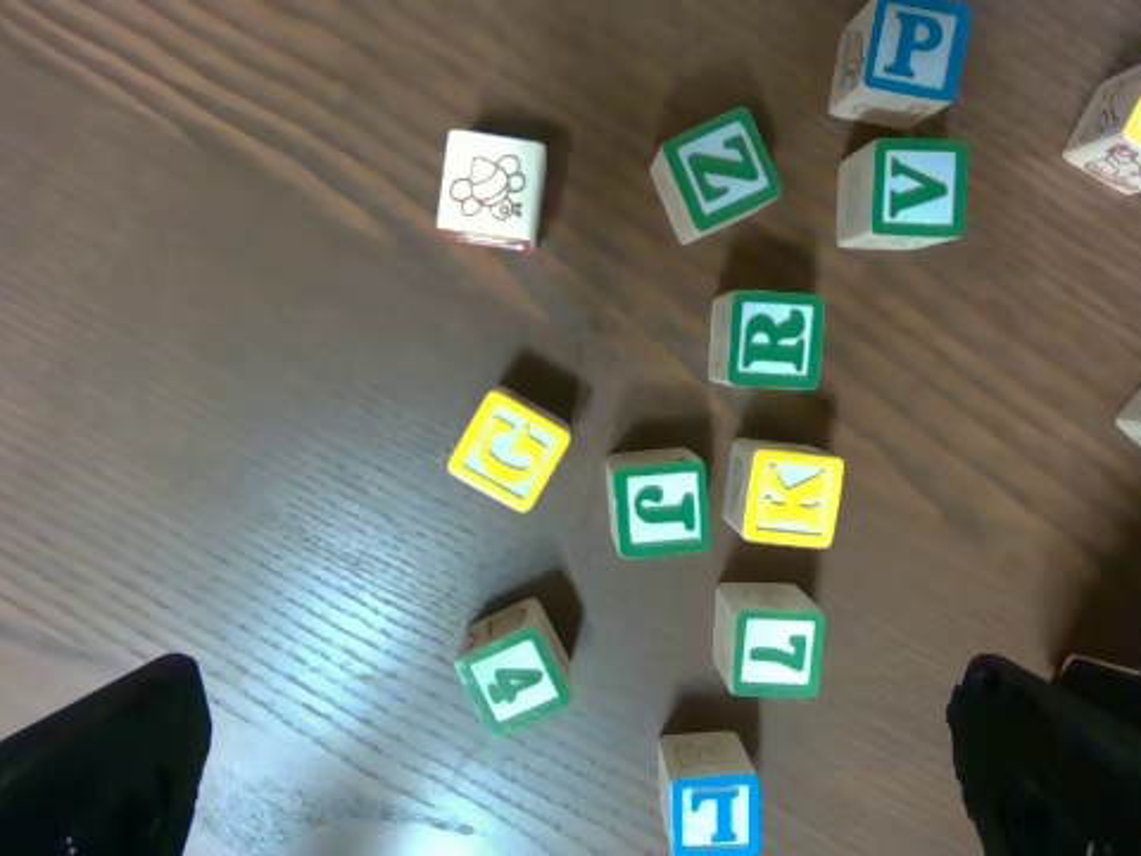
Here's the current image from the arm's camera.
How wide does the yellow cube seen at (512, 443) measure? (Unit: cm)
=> 2.9
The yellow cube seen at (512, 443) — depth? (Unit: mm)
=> 245
